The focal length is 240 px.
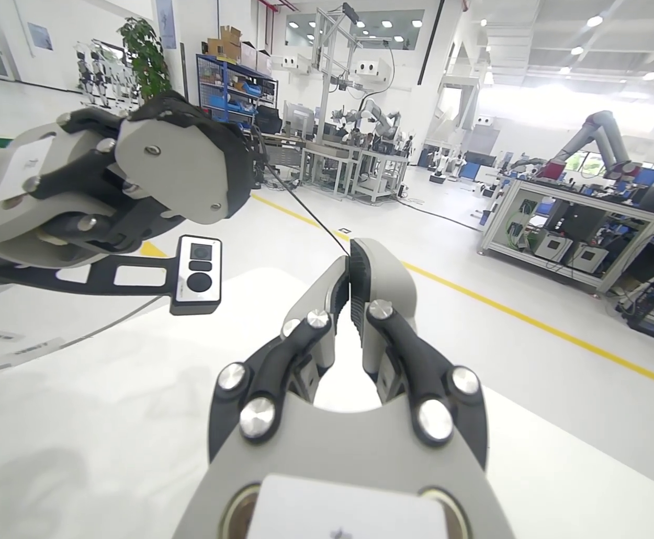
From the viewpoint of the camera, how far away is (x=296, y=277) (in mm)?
1737

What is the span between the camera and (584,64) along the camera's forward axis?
3.820 m

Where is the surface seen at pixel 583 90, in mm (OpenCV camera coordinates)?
(5137, -3591, 3949)

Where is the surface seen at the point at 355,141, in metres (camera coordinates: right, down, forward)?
(0.483, -2.104, 3.641)

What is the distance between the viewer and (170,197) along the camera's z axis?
12.1 cm

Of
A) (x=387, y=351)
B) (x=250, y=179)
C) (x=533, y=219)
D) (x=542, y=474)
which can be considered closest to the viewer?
(x=387, y=351)

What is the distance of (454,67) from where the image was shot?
478.0 centimetres

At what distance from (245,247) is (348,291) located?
1.972m

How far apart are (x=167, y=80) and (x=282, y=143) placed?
7.571ft

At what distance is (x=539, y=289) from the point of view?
6.921 ft

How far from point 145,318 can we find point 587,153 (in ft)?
14.443

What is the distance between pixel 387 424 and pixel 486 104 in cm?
732.8

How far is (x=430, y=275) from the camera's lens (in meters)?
2.056

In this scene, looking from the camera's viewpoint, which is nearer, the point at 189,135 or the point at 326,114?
the point at 189,135

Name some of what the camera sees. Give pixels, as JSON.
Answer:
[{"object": "strand", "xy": [309, 212]}]

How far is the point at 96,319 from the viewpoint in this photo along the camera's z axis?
1199 millimetres

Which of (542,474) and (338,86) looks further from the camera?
(338,86)

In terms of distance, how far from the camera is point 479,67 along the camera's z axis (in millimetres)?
4729
